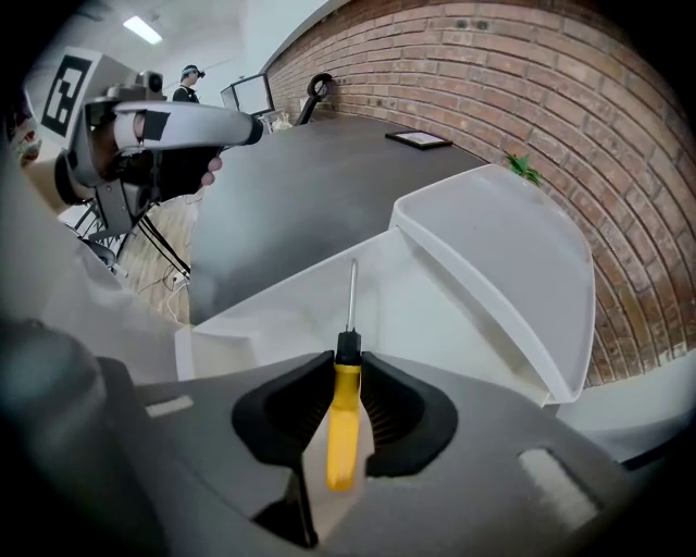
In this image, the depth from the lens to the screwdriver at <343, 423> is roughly 9.7 centimetres.
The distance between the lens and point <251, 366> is 13.7 centimetres.
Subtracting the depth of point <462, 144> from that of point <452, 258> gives -32.2 centimetres.
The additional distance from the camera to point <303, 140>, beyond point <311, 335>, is 33.3 centimetres.
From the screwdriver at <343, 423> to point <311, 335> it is 7.8 centimetres.
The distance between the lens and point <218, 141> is 7.4 centimetres.
